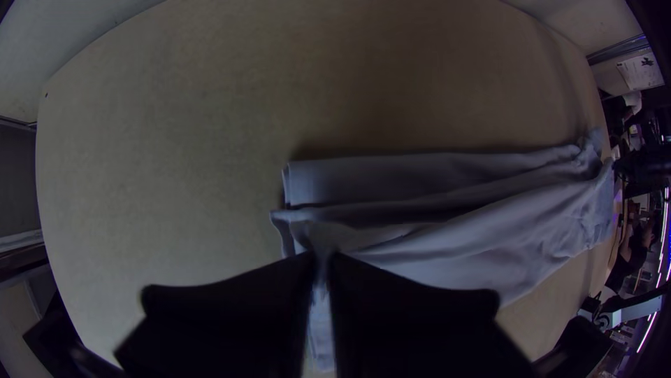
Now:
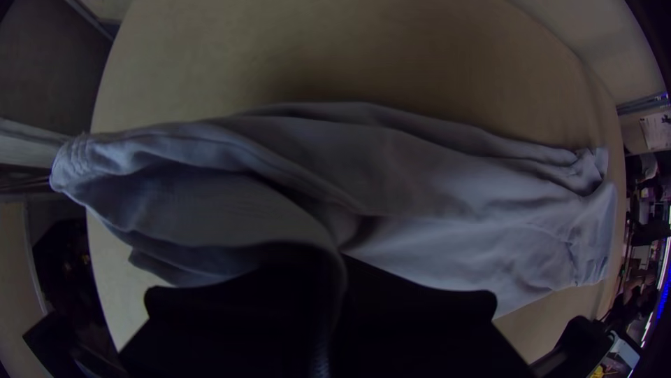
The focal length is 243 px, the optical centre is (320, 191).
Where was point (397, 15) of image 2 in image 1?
[220, 79]
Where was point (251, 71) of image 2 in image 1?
[113, 201]
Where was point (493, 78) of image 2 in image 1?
[362, 109]
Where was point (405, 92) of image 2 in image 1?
[228, 186]
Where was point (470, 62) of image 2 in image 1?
[321, 102]
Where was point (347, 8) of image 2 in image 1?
[169, 99]
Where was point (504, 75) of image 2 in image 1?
[387, 94]
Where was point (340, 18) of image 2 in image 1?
[163, 116]
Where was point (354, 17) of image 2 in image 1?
[175, 107]
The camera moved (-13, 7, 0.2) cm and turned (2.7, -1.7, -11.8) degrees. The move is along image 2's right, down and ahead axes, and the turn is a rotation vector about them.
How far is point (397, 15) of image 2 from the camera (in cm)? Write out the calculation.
In image 1: (220, 79)
Lens distortion: too large to triangulate
Depth by eye ≈ 17.5 cm
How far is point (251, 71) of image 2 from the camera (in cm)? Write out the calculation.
In image 1: (113, 201)
Lens distortion: too large to triangulate
Depth by eye ≈ 16.3 cm
